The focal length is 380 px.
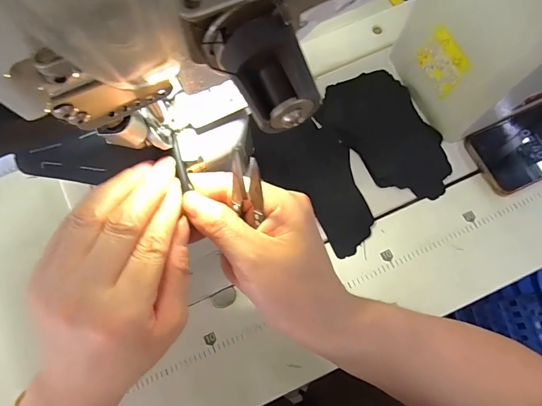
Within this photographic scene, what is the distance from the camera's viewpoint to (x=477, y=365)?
270mm

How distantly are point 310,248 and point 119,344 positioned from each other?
0.361ft

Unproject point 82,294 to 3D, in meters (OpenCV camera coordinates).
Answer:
(-0.093, 0.045, 0.183)

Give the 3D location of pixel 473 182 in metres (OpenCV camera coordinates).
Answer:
(0.222, -0.022, 0.417)

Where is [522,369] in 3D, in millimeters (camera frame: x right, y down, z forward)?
(187, 124, 284)

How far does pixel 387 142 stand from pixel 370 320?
24.5 centimetres

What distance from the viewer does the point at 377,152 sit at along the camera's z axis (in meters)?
0.42

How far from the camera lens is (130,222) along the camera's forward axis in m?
0.19

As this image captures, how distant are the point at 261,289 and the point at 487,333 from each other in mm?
196

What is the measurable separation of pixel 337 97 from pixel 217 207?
262mm

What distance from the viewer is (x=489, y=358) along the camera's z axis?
27.8 centimetres

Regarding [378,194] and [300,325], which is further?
[378,194]

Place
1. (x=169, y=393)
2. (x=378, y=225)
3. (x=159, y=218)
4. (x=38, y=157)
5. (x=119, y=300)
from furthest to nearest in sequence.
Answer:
(x=378, y=225), (x=169, y=393), (x=38, y=157), (x=159, y=218), (x=119, y=300)

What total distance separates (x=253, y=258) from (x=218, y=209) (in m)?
0.04

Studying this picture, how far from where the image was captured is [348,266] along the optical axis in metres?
0.40

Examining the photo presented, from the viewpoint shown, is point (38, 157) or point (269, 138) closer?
point (38, 157)

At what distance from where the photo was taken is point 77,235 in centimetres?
19.2

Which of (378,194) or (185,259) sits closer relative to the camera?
(185,259)

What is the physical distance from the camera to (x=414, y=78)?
421 mm

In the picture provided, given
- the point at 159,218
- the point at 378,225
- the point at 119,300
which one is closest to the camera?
the point at 119,300

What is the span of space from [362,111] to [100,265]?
33.2cm

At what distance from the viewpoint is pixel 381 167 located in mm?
417

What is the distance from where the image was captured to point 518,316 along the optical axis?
62.0cm
